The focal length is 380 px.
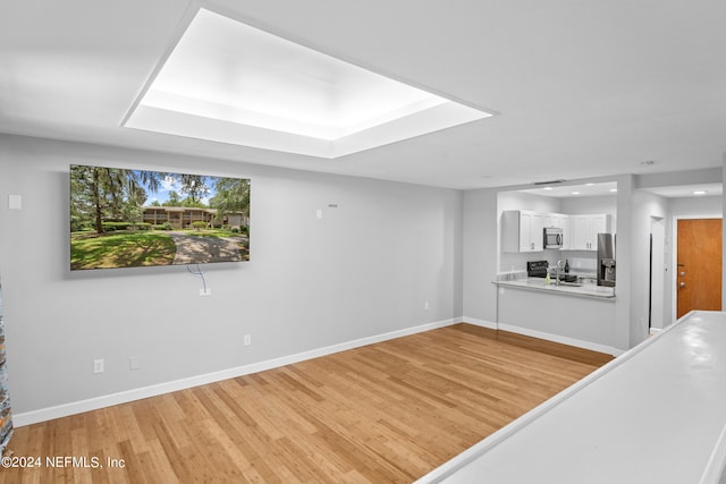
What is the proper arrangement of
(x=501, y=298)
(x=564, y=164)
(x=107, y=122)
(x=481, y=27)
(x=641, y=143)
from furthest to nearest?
1. (x=501, y=298)
2. (x=564, y=164)
3. (x=641, y=143)
4. (x=107, y=122)
5. (x=481, y=27)

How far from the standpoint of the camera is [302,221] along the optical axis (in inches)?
192

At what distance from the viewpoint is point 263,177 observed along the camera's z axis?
14.9 ft

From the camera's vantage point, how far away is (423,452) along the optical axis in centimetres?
286

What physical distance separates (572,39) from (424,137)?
1.65 meters

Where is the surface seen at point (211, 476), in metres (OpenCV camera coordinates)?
(-1.02, 1.59, 2.59)

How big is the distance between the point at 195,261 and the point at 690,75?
4.05 m

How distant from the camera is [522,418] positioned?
3.31ft

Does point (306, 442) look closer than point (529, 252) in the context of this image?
Yes

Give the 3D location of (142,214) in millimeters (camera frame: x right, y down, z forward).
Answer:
(-2081, -257, 3613)

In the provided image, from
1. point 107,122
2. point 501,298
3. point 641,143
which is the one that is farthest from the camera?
point 501,298

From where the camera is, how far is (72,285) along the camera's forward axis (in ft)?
11.3

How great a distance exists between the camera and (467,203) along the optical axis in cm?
696

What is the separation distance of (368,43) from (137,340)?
3.56 meters

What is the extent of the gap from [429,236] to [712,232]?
15.1 feet

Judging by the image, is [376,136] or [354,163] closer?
[376,136]

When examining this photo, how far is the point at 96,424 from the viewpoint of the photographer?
3.27 m

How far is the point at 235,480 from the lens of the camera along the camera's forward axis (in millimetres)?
2557

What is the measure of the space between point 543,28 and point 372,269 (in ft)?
14.3

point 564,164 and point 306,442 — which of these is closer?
point 306,442

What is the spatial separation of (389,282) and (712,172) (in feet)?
13.8

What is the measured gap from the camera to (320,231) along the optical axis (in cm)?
505

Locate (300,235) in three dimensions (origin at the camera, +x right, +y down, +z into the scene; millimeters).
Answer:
(-800, -87, 4871)
